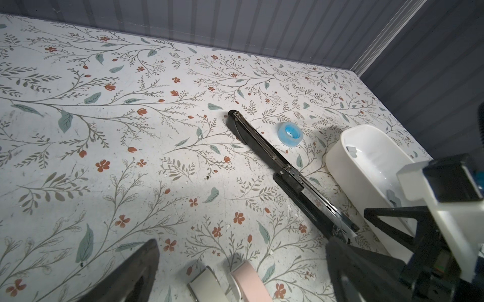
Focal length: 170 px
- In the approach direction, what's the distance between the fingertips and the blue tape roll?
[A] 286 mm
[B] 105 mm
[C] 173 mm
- [A] 286 mm
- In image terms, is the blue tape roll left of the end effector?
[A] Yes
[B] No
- [B] No
